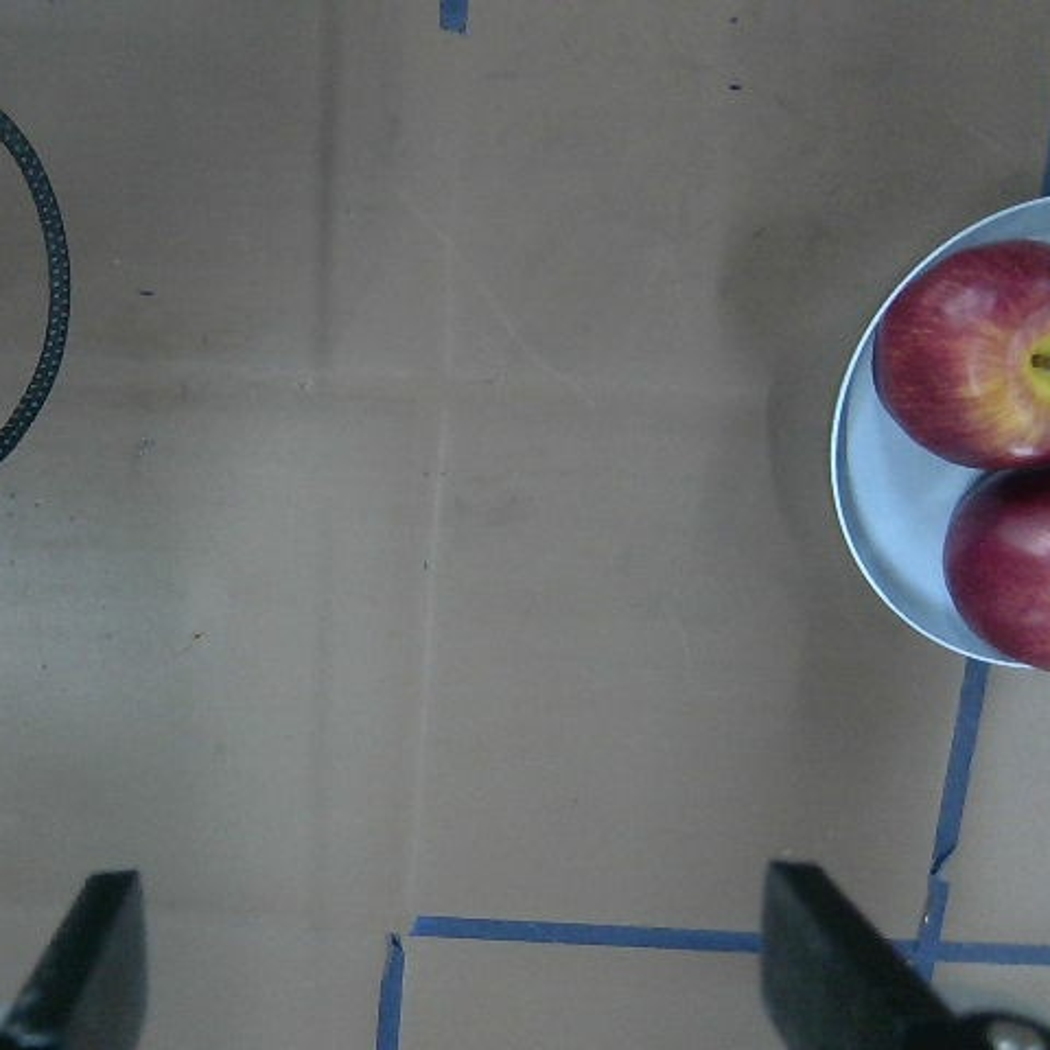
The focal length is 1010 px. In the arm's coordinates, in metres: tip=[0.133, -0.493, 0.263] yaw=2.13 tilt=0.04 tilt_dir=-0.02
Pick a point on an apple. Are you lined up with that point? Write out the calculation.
Apple: pixel (972, 337)
Spot straight below the gripper: (417, 586)
Error right in the picture ≈ 0.183 m
Error up in the picture ≈ 0.097 m
Picture right, in the arm's axes = (cos(yaw), sin(yaw)) = (cos(2.13), sin(2.13)) = (-0.531, 0.848)
Picture up, in the arm's axes = (-sin(yaw), cos(yaw)) = (-0.848, -0.531)
Move = error right × picture right + error up × picture up = 0.183 × (-0.531, 0.848) + 0.097 × (-0.848, -0.531) = (-0.179, 0.104) m
Goal = tip + move = (0.133, -0.493) + (-0.179, 0.104) = (-0.046, -0.389) m
Distance to move = √((-0.179)² + 0.104²) = 0.207 m
Lined up (within 0.02 m)? 0.207 ≥ 0.02, so no
